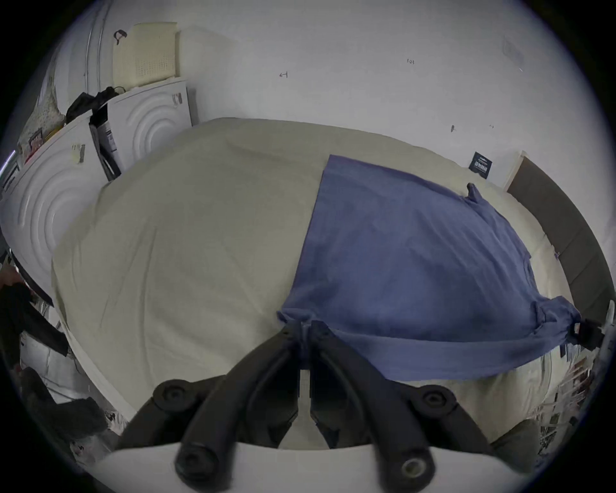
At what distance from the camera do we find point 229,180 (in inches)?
13.31

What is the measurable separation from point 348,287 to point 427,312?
0.377 feet

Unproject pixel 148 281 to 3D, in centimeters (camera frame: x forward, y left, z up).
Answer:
(18.6, 22.2, -4.7)

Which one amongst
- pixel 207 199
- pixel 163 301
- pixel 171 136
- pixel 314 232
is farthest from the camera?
pixel 171 136

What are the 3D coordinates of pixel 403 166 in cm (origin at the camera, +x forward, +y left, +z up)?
(49.2, -30.1, 25.8)

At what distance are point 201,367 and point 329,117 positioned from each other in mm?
1094

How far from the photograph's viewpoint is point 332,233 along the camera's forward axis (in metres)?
0.260

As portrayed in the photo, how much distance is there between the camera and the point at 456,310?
0.643 feet

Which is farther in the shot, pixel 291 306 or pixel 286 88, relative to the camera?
pixel 286 88

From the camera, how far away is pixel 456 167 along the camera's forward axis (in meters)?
0.674

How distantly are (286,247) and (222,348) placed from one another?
0.482 feet

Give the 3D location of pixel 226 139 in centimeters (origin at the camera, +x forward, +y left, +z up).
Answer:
(53.7, 29.4, 38.7)

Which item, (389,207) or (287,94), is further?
(287,94)

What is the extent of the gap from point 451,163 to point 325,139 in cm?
69.5

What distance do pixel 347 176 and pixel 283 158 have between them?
0.171 metres

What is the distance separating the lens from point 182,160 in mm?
421

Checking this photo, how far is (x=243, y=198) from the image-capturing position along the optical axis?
30.1 cm

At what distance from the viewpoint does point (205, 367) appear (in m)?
0.139

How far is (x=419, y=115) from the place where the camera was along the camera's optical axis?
0.685m

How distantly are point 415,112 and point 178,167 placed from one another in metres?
1.094

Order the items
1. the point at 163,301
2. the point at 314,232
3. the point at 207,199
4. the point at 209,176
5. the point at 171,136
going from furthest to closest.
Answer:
the point at 171,136, the point at 209,176, the point at 207,199, the point at 314,232, the point at 163,301

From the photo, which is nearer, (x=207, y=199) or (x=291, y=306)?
(x=291, y=306)

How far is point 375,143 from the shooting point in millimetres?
635
